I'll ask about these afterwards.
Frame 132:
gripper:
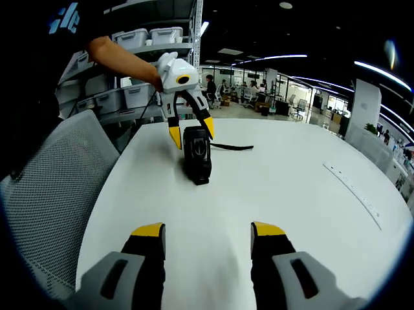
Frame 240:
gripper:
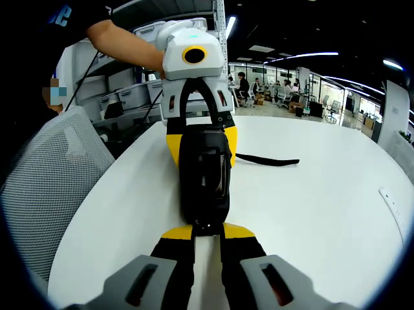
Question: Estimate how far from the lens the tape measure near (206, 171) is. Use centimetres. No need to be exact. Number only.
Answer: 11

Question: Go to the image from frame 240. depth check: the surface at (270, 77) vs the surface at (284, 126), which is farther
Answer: surface at (270, 77)

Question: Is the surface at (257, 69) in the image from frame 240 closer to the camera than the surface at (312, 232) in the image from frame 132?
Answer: No.

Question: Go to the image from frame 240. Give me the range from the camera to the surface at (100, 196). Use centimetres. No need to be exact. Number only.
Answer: 16

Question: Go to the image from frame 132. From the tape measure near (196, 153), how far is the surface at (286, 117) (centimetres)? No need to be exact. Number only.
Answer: 507

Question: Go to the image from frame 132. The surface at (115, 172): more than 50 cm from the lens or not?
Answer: No.

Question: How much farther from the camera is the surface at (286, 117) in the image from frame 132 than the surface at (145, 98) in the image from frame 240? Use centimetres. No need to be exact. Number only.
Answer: 303

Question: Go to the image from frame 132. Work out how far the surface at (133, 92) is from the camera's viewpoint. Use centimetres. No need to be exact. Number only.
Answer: 100

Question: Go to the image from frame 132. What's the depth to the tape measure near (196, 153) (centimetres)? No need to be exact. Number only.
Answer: 23

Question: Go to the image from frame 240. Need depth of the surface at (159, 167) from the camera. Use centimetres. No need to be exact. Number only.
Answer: 22

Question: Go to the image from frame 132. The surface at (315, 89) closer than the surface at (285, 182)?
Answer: No.

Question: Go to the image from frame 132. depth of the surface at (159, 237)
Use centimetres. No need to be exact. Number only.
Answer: 8

